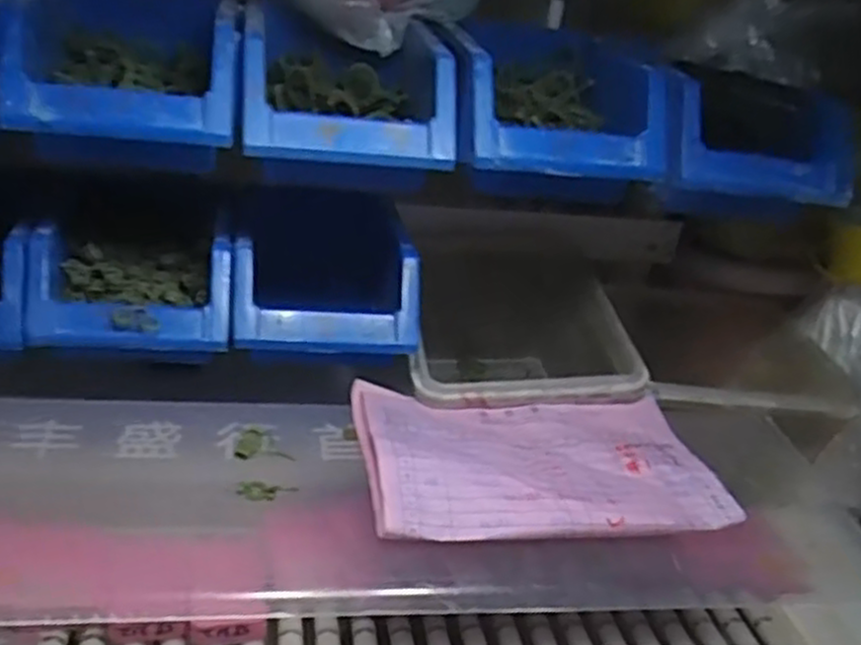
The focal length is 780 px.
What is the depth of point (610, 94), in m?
0.490
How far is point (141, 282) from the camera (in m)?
0.489
